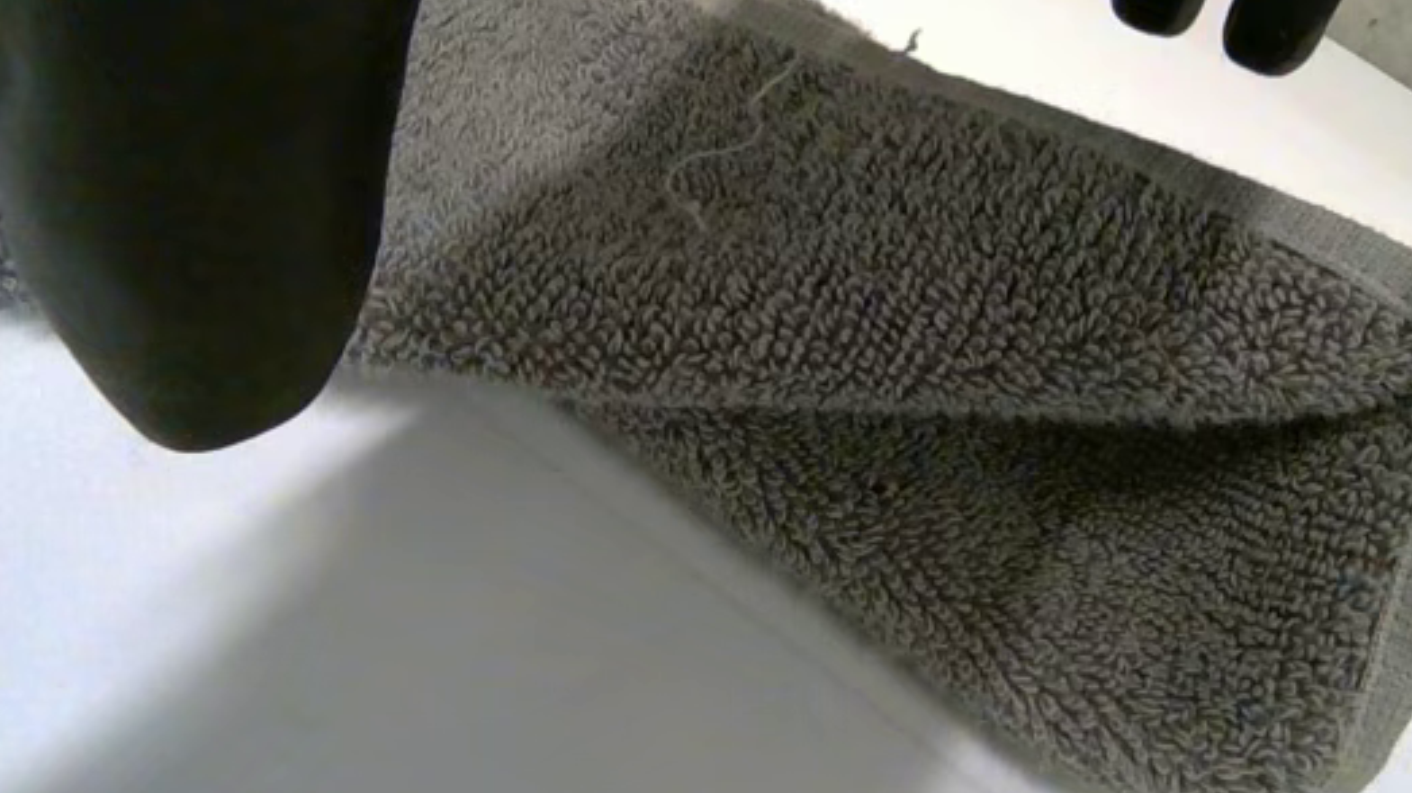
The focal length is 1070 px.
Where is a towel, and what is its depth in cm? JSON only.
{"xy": [1086, 556], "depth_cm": 16.0}
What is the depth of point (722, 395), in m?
0.147
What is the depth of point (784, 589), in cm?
16.0
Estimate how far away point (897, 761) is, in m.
0.151
